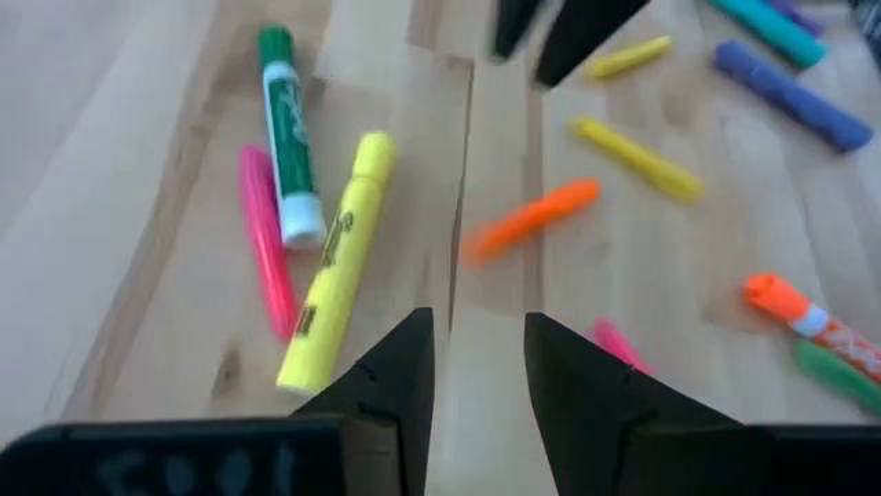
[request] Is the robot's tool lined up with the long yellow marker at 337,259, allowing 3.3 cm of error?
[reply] No
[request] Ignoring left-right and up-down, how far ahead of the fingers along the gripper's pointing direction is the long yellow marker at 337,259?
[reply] Around 6.8 cm
